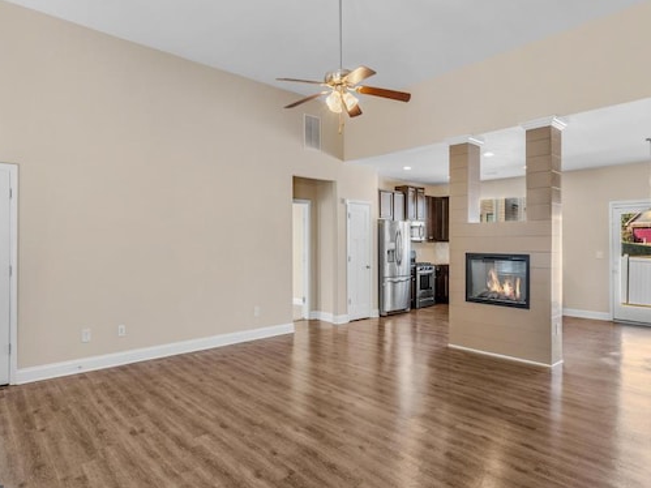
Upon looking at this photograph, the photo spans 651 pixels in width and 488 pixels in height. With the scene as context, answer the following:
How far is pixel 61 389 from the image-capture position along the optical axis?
407 cm

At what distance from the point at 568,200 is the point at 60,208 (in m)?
8.57

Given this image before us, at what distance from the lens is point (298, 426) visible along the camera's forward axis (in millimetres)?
3199

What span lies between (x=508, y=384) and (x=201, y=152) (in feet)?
15.5

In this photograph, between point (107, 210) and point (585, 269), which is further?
point (585, 269)

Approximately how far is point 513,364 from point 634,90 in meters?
3.22

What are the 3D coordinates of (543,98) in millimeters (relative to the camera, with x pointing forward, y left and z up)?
(4519, -2534, 1691)

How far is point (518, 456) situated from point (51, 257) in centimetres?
476

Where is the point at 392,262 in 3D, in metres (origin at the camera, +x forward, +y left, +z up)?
(7.89, -1.33, -0.37)

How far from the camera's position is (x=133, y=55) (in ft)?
16.1

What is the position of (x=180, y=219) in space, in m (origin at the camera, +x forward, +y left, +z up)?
(5.34, 1.91, 0.32)

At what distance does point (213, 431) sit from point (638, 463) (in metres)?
2.96

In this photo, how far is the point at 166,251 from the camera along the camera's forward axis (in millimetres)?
5220

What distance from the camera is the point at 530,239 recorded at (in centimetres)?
477

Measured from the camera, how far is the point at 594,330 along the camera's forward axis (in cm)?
660

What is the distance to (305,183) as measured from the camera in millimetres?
7393

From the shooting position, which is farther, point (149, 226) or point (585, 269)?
point (585, 269)

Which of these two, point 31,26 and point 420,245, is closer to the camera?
point 31,26

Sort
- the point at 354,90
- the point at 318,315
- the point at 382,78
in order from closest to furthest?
the point at 354,90 → the point at 382,78 → the point at 318,315

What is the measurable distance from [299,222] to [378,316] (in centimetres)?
243

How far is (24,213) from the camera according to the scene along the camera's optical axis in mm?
4245

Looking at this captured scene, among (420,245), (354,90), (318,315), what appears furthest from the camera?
(420,245)

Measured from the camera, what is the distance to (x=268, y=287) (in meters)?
6.26
